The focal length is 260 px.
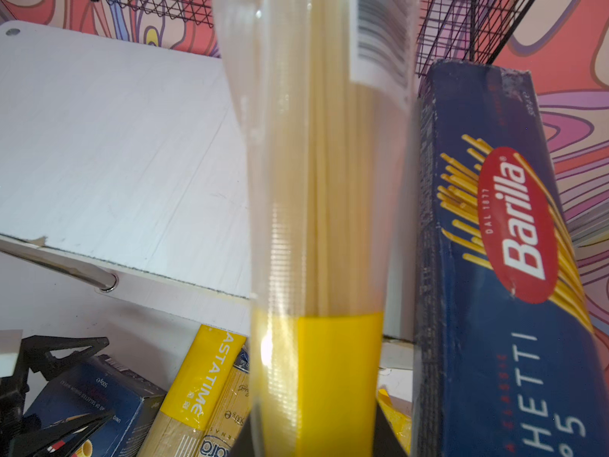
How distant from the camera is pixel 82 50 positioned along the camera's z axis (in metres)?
0.25

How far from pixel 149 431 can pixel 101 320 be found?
0.683 ft

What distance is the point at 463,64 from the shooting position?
18.7 cm

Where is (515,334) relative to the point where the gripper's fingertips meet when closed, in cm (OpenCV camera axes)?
(8.4, -1.0, 0.6)

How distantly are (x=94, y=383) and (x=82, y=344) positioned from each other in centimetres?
6.4

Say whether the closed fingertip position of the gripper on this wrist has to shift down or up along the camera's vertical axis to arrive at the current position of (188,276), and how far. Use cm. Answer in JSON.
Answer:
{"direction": "up", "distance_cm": 2.3}

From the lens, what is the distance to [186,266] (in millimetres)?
157

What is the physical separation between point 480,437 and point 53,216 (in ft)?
0.83

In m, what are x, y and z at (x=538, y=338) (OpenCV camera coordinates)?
(0.093, 0.041, 0.099)

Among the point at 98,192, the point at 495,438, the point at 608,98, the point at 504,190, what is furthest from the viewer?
the point at 608,98

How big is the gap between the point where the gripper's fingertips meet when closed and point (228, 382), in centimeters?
38.7

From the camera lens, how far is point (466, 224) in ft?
0.42

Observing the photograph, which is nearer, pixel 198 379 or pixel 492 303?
pixel 492 303

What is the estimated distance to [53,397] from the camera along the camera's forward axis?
365 millimetres

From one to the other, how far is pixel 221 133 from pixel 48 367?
1.264ft

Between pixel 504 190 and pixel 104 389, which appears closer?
pixel 504 190

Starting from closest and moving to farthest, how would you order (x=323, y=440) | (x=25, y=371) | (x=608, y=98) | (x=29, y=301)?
1. (x=323, y=440)
2. (x=25, y=371)
3. (x=608, y=98)
4. (x=29, y=301)

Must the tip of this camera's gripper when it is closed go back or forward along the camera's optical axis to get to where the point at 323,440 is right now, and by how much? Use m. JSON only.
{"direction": "back", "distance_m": 0.043}

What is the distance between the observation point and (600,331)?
457 mm

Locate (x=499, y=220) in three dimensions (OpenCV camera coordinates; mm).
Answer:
(96, -4, 123)

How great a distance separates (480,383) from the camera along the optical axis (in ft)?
0.32

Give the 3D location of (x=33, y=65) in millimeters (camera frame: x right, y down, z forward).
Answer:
(-248, -141, 240)

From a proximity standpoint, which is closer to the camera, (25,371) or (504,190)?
(504,190)

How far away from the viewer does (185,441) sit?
380mm

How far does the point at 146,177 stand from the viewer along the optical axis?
0.19m

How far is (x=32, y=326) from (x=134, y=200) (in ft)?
1.67

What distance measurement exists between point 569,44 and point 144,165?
0.50 metres
